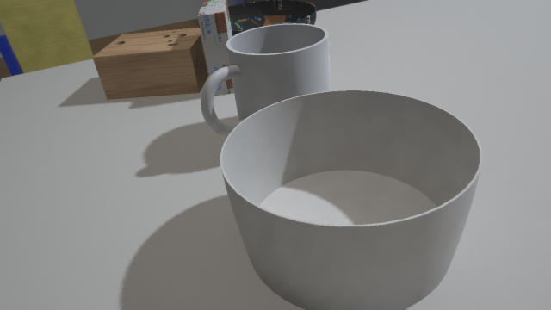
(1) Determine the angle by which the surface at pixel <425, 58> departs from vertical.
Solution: 90 deg.
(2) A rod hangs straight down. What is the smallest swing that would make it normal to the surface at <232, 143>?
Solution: 88 deg.
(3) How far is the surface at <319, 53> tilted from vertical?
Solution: 0 deg.
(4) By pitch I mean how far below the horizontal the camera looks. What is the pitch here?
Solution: 32 deg.
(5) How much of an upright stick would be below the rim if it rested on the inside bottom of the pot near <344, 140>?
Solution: 6.2 cm.
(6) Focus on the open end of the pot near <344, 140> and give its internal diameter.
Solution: 13.3 cm.
